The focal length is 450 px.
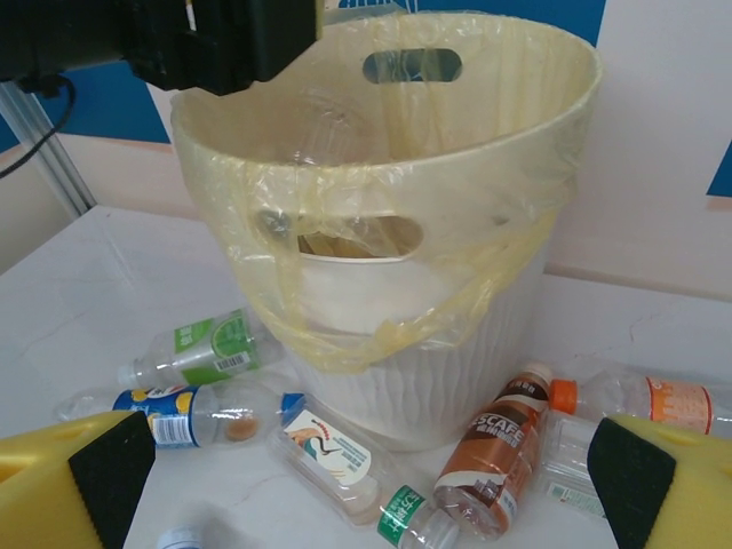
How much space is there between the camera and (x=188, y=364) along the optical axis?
447mm

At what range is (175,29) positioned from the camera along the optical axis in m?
0.195

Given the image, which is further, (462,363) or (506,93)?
(506,93)

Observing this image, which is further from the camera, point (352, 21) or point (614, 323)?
point (614, 323)

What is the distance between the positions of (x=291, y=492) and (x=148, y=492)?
13.3 cm

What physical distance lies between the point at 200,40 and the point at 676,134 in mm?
415

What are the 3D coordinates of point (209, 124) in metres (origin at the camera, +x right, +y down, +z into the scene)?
(-0.107, -0.104, 0.310)

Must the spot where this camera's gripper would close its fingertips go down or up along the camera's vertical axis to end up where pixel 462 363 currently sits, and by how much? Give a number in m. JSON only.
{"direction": "down", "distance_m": 0.028}

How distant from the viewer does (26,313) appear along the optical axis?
0.604 meters

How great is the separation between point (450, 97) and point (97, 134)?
0.586 meters

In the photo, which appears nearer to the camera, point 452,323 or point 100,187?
point 452,323

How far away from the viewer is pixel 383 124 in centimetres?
43.2

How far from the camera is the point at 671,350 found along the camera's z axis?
1.478ft

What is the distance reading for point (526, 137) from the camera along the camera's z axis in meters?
0.199

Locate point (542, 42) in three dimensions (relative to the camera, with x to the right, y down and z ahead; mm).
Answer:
(127, -165, 317)

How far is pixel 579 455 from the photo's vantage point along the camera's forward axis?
1.128 feet

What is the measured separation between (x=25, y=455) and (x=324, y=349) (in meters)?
0.183

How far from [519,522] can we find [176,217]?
2.131 feet

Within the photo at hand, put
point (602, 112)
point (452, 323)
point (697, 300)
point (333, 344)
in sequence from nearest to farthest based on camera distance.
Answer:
point (452, 323)
point (333, 344)
point (602, 112)
point (697, 300)

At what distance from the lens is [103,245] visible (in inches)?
27.86

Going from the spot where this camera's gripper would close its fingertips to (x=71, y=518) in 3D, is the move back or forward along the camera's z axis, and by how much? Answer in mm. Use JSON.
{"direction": "back", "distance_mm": 22}

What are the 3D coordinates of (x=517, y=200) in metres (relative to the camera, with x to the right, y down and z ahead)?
(0.075, -0.036, 0.220)

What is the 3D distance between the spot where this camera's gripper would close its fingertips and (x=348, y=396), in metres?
0.261

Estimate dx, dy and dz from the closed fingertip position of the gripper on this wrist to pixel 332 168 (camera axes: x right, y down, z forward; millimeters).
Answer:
(-15, -79, 101)

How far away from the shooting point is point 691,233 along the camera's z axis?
0.461 metres

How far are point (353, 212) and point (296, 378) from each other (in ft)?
1.030

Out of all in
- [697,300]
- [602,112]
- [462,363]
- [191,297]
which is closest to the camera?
[462,363]
